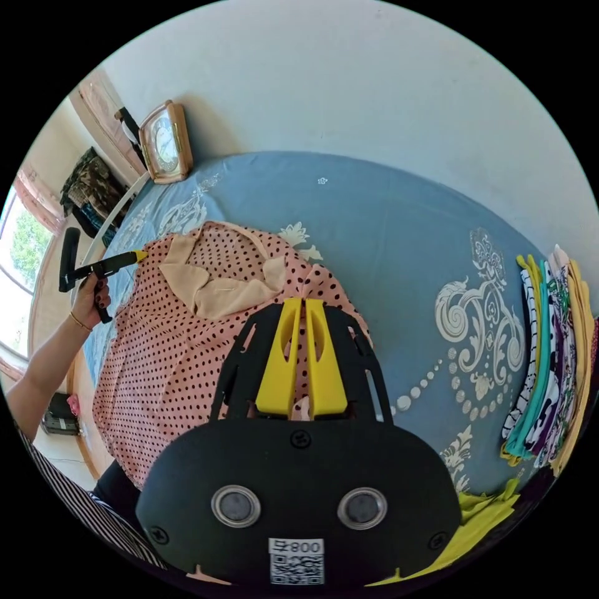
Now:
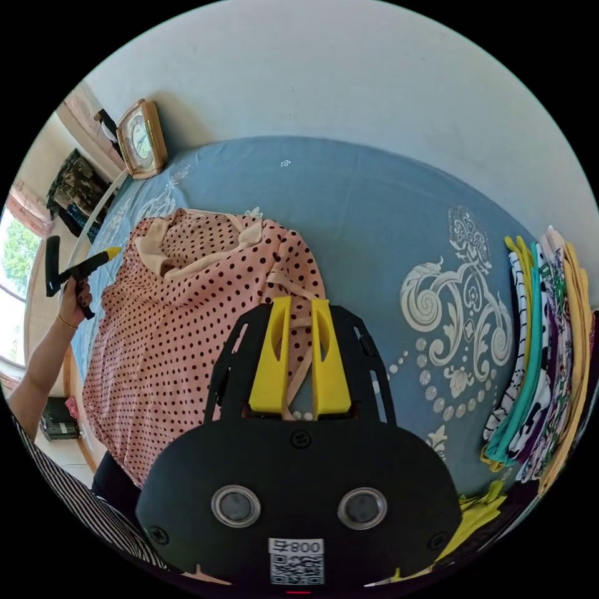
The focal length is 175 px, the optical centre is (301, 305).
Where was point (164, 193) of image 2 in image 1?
[192, 200]
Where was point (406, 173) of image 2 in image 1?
[433, 197]
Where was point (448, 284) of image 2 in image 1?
[472, 300]
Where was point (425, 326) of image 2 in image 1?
[455, 337]
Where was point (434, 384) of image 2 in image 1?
[463, 388]
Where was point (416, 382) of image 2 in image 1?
[449, 387]
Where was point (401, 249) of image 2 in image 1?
[434, 269]
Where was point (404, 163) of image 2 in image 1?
[429, 186]
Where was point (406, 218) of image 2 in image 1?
[436, 240]
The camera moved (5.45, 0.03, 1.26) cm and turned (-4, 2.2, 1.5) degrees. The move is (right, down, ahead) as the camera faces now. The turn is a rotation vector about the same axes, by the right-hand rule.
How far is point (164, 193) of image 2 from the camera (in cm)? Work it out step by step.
In image 1: (192, 200)
Lens distortion: too large to triangulate
Depth ~ 33.9 cm
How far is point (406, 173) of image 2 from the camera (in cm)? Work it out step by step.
In image 1: (433, 197)
Lens distortion: too large to triangulate
Depth ~ 22.8 cm
